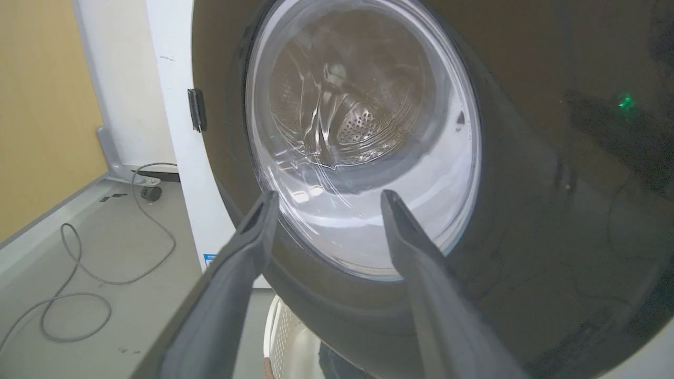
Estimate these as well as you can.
Question: The spot at pixel (92, 241) — depth?
Answer: 77.0cm

Question: The spot at pixel (61, 258) — depth?
Answer: 70.0cm

Question: The spot at pixel (50, 241) — depth?
Answer: 74.9cm

Question: The spot at pixel (60, 53) — depth?
Answer: 71.8cm

Question: The spot at pixel (161, 239) — depth?
Answer: 79.8cm

Question: The spot at pixel (194, 164) — depth?
Answer: 46.5cm

